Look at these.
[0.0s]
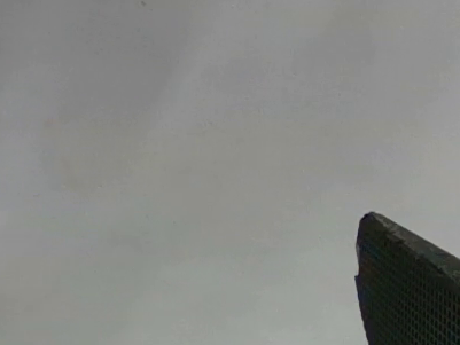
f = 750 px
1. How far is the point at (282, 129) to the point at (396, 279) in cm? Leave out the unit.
10.6
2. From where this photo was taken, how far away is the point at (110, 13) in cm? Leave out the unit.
20.2
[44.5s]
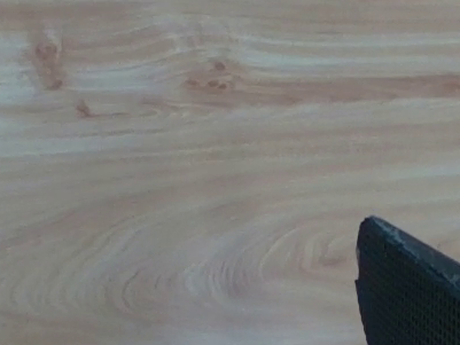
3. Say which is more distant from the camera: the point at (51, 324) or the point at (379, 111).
point at (379, 111)
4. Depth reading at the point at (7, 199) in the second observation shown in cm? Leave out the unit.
34.9
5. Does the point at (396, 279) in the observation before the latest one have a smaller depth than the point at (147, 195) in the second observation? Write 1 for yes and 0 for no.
1
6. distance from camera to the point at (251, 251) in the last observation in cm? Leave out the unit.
38.2
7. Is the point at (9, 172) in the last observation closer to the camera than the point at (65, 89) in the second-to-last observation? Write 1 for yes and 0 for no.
0
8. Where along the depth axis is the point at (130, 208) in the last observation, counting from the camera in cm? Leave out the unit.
36.7
